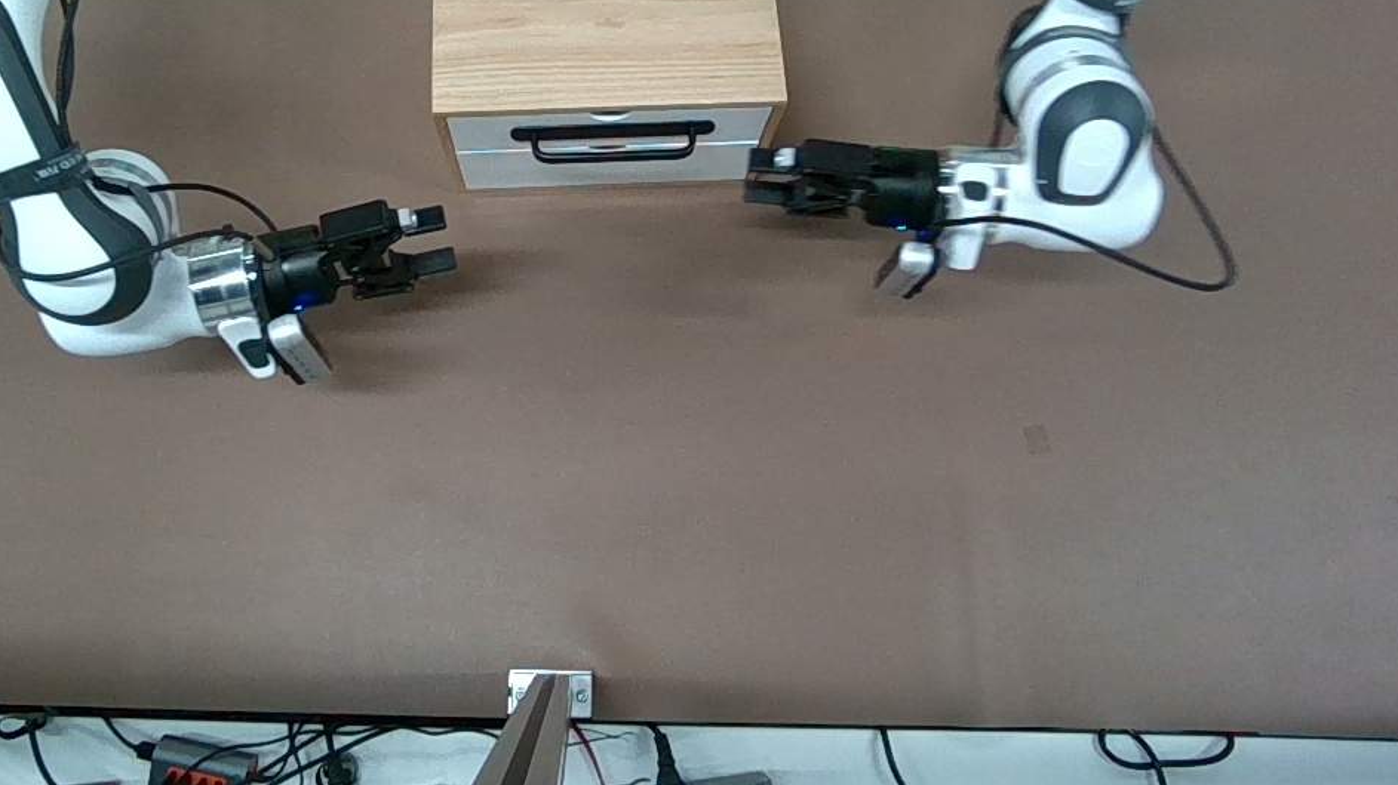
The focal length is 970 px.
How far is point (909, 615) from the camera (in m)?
0.991
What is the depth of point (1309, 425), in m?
1.049
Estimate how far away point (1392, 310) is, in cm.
109.3
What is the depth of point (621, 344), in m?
1.084
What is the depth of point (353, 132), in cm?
117.0
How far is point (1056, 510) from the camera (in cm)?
102.2
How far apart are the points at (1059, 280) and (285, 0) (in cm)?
99.3
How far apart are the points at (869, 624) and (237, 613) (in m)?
0.647
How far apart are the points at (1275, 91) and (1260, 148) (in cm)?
8.5
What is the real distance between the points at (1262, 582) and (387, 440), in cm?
92.4
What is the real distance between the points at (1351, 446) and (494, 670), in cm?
94.4
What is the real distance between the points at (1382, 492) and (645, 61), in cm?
90.5
